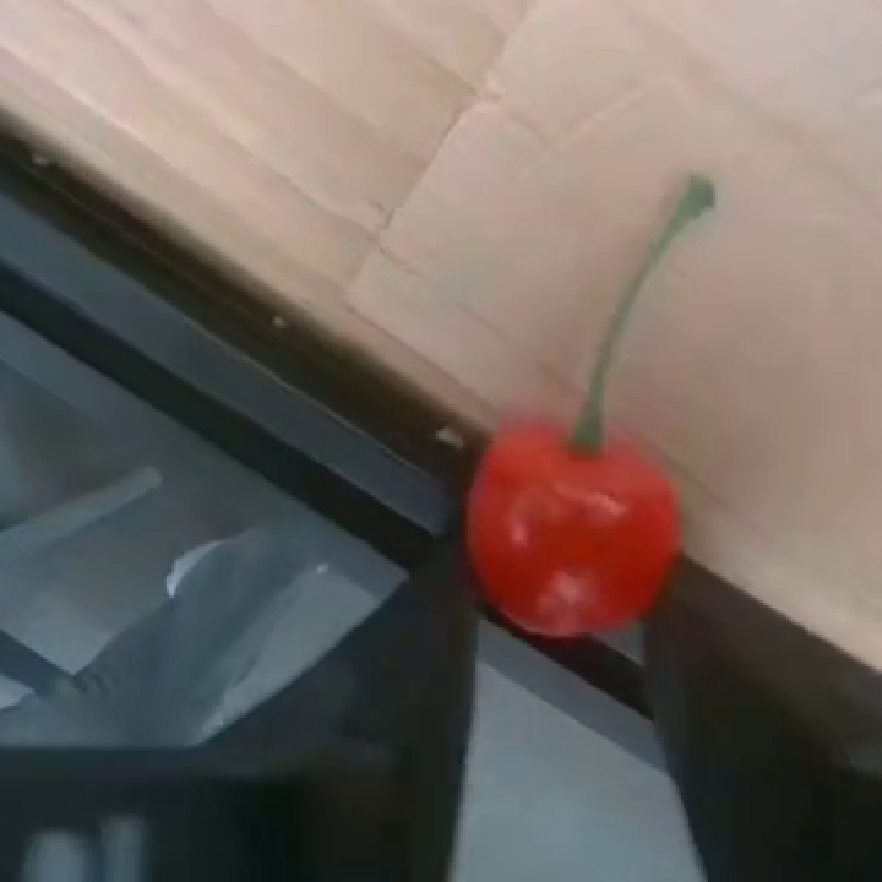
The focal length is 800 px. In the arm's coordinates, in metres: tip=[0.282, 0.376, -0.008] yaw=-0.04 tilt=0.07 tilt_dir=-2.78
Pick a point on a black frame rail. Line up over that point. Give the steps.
Black frame rail: at (182, 346)
Spot straight below the gripper: (571, 572)
Gap right in the picture ~ -0.050 m
Gap up in the picture ~ 0.030 m
Picture right, in the arm's axes = (cos(yaw), sin(yaw)) = (cos(-0.04), sin(-0.04)) = (0.999, -0.040)
Picture up, in the arm's axes = (-sin(yaw), cos(yaw)) = (0.040, 0.999)
Move = gap right * picture right + gap up * picture up = -0.050 * (0.999, -0.040) + 0.030 * (0.040, 0.999) = (-0.049, 0.032) m
Target = tip + move = (0.282, 0.376) + (-0.049, 0.032) = (0.233, 0.408) m
Length of the move = sqrt((-0.049)**2 + 0.032**2) = 0.059 m
Lined up before moving (within 0.02 m)? 0.059 >= 0.02, so no
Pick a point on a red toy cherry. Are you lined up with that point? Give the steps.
Red toy cherry: at (569, 520)
Spot straight below the gripper: (571, 572)
Gap right in the picture ~ -0.001 m
Gap up in the picture ~ 0.013 m
Picture right, in the arm's axes = (cos(yaw), sin(yaw)) = (cos(-0.04), sin(-0.04)) = (0.999, -0.040)
Picture up, in the arm's axes = (-sin(yaw), cos(yaw)) = (0.040, 0.999)
Move = gap right * picture right + gap up * picture up = -0.001 * (0.999, -0.040) + 0.013 * (0.040, 0.999) = (0.000, 0.013) m
Target = tip + move = (0.282, 0.376) + (0.000, 0.013) = (0.282, 0.389) m
Length of the move = sqrt(0.000**2 + 0.013**2) = 0.013 m
Lined up (within 0.02 m)? 0.013 < 0.02, so yes
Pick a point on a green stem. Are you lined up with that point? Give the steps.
Green stem: at (687, 207)
Spot straight below the gripper: (571, 572)
Gap right in the picture ~ 0.012 m
Gap up in the picture ~ 0.048 m
Picture right, in the arm's axes = (cos(yaw), sin(yaw)) = (cos(-0.04), sin(-0.04)) = (0.999, -0.040)
Picture up, in the arm's axes = (-sin(yaw), cos(yaw)) = (0.040, 0.999)
Move = gap right * picture right + gap up * picture up = 0.012 * (0.999, -0.040) + 0.048 * (0.040, 0.999) = (0.014, 0.047) m
Target = tip + move = (0.282, 0.376) + (0.014, 0.047) = (0.296, 0.423) m
Length of the move = sqrt(0.014**2 + 0.047**2) = 0.049 m
Lined up (within 0.02 m)? 0.049 >= 0.02, so no
